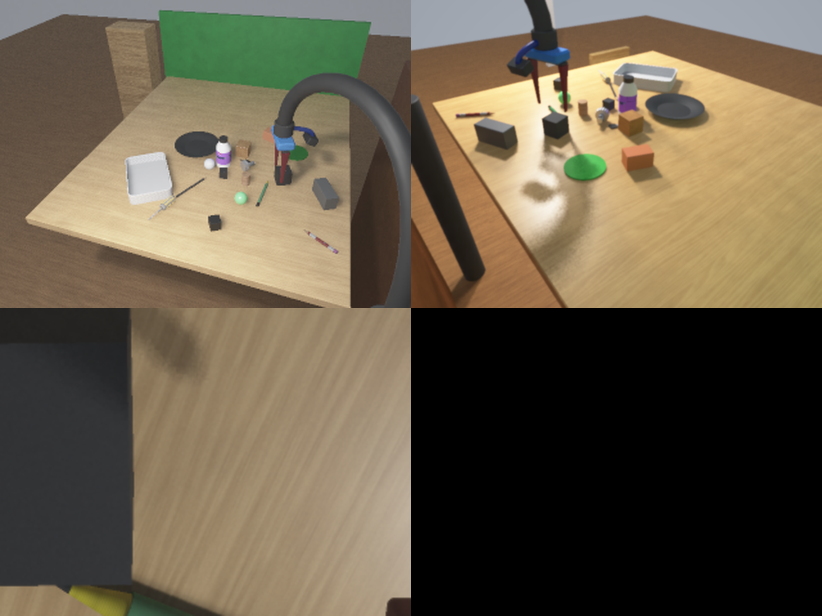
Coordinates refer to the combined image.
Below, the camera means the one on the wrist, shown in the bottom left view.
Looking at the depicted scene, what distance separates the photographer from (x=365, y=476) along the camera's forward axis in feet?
0.628

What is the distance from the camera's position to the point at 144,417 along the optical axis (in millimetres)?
181

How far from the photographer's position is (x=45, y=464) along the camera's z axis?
13.4 cm

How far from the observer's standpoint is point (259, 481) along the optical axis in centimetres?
19.0

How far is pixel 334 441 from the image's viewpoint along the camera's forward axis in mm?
187

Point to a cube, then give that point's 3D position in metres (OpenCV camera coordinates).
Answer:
(0,440), at (-0.036, -0.004, 0.131)

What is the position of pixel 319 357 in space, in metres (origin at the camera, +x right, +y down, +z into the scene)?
(0.026, -0.024, 0.179)

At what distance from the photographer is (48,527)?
0.454 feet

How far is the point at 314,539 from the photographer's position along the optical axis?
0.197 metres

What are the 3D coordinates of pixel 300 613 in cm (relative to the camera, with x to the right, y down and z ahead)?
(2.5, 4.1, 20.5)

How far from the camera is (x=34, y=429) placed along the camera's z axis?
0.131 metres
